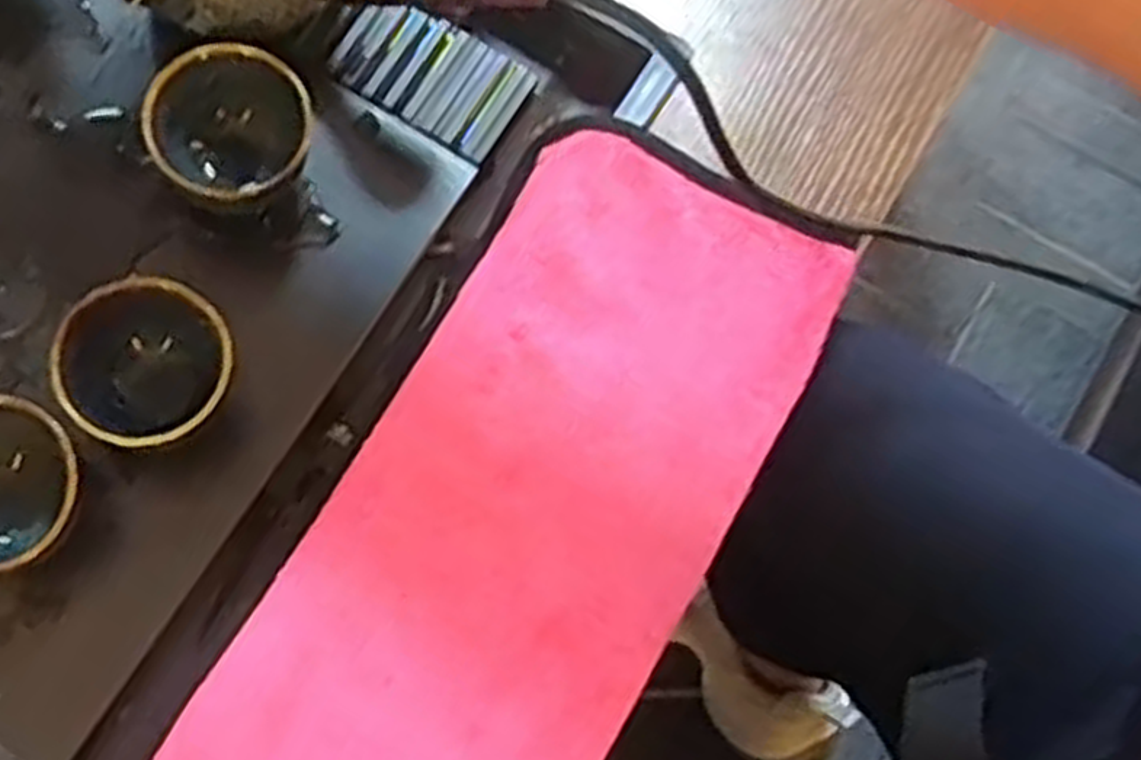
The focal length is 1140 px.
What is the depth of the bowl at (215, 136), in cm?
45.4
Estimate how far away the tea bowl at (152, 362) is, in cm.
43.2
